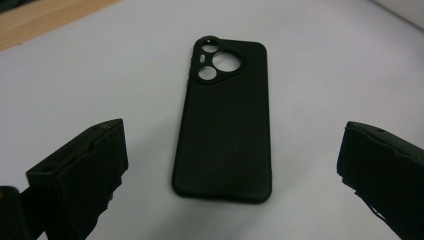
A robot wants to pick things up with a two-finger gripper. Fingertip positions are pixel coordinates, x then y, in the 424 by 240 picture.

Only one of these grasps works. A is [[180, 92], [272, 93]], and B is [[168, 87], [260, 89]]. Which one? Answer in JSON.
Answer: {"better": "A", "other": "finger_hits_object"}

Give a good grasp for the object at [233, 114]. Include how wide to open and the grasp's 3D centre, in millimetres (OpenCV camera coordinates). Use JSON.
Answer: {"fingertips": [[178, 102], [274, 111]], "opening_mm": 90, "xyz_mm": [13, -12, 204]}

